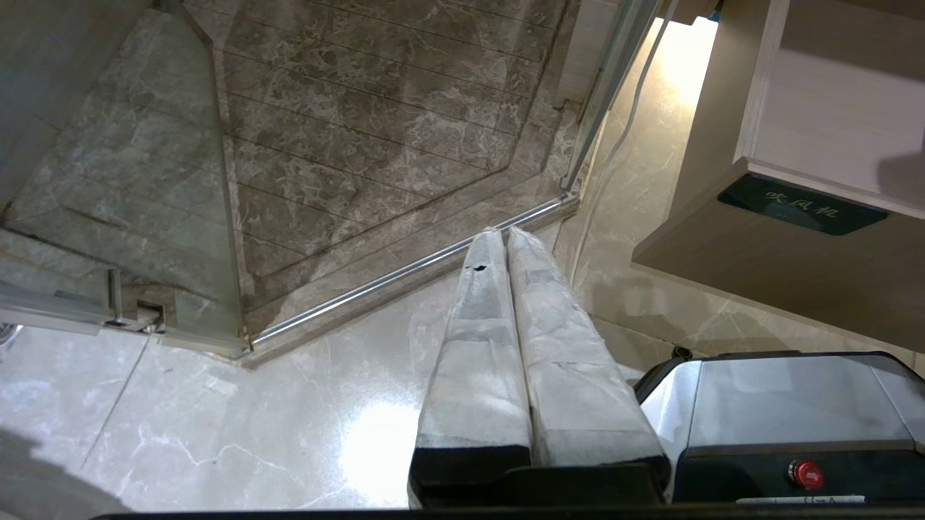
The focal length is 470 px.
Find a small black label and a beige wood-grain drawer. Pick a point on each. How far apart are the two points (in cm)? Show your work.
Small black label: at (802, 213), depth ≈ 31.6 cm
Beige wood-grain drawer: at (788, 267), depth ≈ 40.3 cm
Gap across the image ≈ 6.3 cm
Depth gap = 40.3 − 31.6 = 8.7 cm
Distance = √(gap across the image² + depth gap²) = √(6.3² + 8.7²) = 10.7 cm
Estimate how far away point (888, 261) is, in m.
0.341
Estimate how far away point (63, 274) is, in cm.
67.7
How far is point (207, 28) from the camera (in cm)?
80.6
